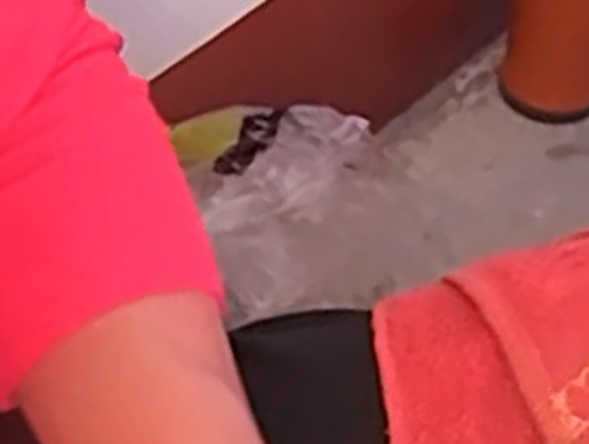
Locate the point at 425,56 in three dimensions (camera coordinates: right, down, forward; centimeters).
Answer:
(10.2, -12.9, 93.8)

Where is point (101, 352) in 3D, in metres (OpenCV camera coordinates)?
(-0.049, 0.033, 0.304)

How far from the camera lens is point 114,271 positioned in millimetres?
315

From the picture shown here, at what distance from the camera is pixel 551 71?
3.127ft

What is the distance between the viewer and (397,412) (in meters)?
0.343

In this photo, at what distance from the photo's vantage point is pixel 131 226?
325 millimetres

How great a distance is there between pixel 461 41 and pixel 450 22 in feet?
0.093

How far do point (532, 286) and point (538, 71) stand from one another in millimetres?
656

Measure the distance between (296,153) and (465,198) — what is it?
245 mm

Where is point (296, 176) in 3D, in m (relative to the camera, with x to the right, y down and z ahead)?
(0.001, -0.025, 0.673)

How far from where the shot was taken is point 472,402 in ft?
1.087

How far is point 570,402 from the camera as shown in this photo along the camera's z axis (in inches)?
12.30

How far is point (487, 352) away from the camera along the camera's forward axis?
33.5cm

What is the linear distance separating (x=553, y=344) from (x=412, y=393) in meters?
0.046

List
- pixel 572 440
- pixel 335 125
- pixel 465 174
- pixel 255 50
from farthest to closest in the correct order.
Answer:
pixel 465 174 → pixel 255 50 → pixel 335 125 → pixel 572 440

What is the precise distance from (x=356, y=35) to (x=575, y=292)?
0.543 m

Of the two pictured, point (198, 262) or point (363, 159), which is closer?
point (198, 262)

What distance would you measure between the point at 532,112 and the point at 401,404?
2.093 ft

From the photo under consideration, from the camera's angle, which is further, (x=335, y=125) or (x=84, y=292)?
(x=335, y=125)

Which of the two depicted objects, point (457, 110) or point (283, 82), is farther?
point (457, 110)

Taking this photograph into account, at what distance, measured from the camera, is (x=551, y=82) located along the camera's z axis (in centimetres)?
95.8

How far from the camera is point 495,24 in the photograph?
979 mm

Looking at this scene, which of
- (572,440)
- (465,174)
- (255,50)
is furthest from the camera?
(465,174)
